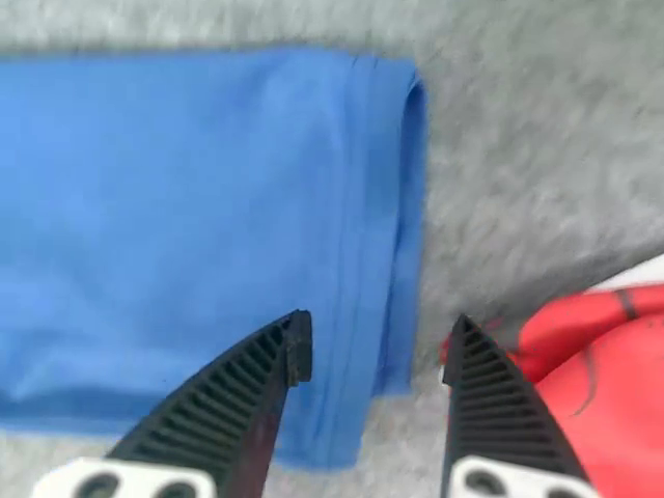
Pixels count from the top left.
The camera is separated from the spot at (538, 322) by 16.7 cm.
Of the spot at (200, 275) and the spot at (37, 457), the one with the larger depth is the spot at (37, 457).
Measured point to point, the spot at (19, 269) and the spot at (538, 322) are 19.6 cm apart.
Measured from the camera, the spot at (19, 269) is 18.0 cm away.
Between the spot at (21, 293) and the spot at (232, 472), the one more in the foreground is the spot at (232, 472).
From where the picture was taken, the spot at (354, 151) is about 16.4 cm away.
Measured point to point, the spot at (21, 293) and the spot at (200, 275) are 7.2 cm apart.
